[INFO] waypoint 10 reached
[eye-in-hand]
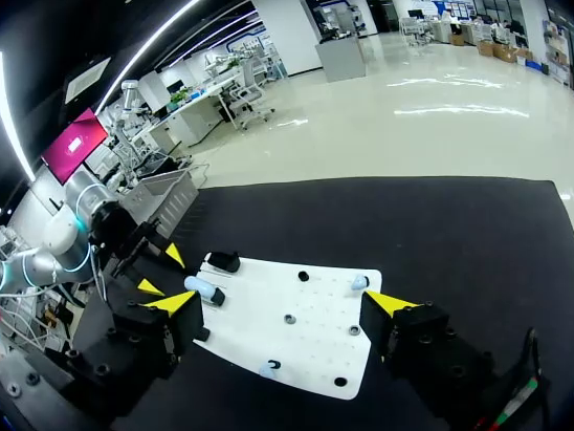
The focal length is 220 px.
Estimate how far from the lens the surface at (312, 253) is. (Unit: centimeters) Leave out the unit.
31.2
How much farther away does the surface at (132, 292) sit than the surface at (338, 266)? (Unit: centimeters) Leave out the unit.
12.4
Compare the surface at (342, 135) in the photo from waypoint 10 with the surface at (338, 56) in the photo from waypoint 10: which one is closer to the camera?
surface at (342, 135) in the photo from waypoint 10
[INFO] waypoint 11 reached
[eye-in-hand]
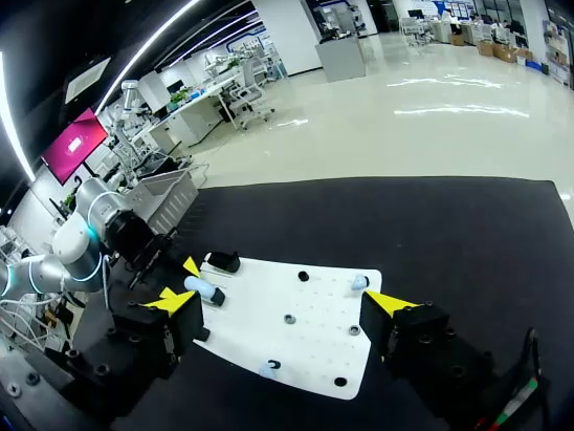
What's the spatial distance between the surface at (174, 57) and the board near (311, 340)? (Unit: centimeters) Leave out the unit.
688.9
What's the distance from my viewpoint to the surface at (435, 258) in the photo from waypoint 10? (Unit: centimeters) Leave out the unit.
23.1
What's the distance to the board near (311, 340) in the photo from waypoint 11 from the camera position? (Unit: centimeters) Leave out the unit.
22.6
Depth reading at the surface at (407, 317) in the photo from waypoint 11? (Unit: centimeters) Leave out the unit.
6.7
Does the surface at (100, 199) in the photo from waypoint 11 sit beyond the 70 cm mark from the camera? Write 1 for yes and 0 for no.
0
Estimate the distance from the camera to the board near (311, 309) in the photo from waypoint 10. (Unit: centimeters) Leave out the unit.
25.4
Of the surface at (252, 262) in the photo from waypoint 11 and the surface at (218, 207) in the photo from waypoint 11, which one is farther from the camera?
surface at (218, 207) in the photo from waypoint 11
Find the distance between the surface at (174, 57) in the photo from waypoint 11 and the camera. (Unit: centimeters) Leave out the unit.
436.6
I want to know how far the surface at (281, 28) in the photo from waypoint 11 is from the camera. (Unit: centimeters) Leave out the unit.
362.0
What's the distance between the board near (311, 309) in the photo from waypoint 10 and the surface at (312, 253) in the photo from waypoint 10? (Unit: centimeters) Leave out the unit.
8.4
